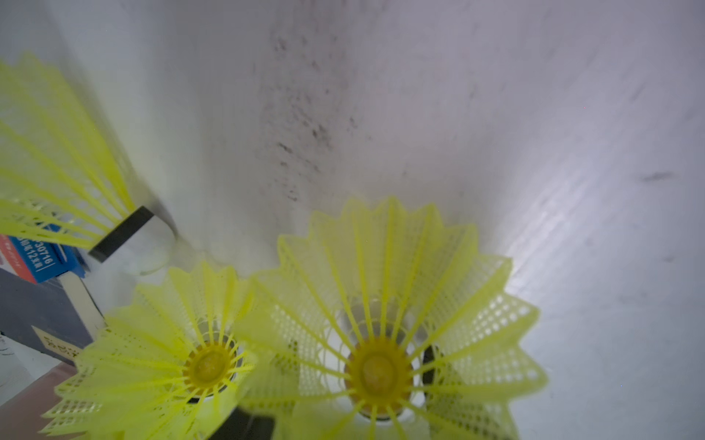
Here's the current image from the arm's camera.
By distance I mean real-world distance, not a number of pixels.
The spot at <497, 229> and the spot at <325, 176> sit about 6 cm from each other.
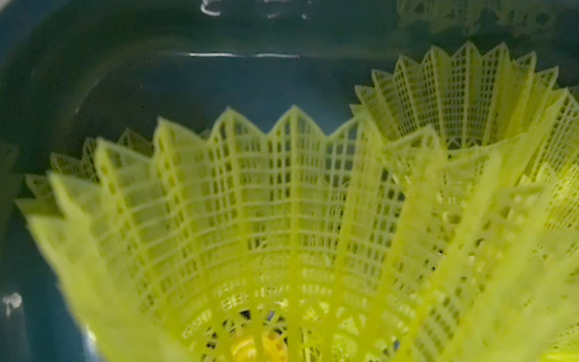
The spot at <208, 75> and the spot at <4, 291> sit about 8 cm from each other.
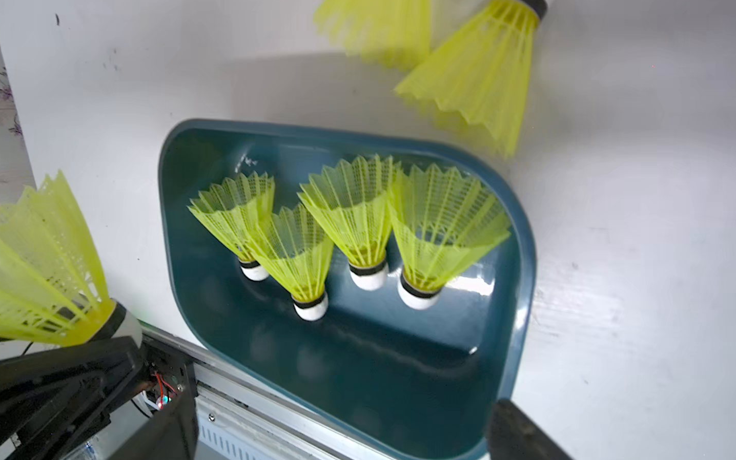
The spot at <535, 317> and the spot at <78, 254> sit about 23 cm from each other.
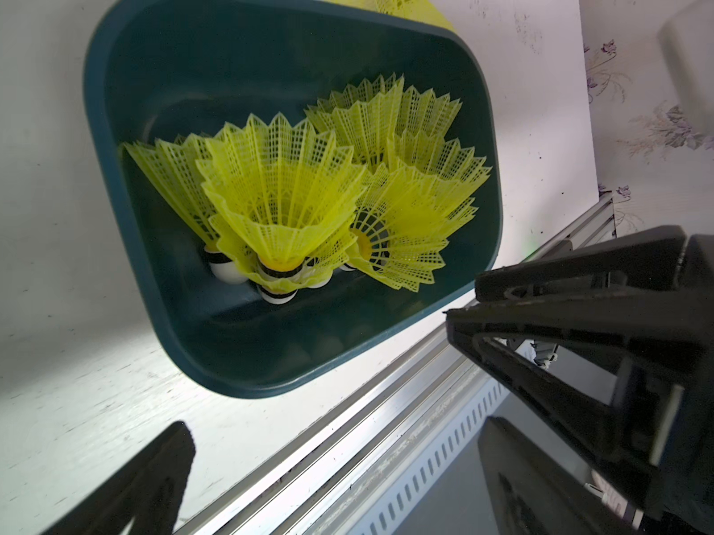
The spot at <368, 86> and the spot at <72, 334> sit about 22 cm from each other.
